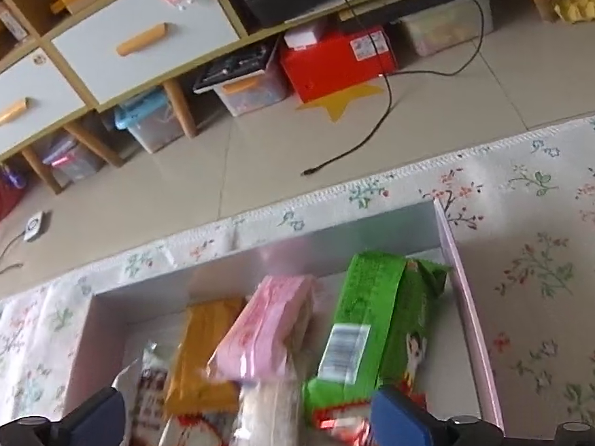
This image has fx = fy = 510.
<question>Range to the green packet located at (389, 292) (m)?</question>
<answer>The depth is 0.251 m.</answer>
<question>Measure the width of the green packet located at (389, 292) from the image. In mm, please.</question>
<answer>Looks like 50 mm.</answer>
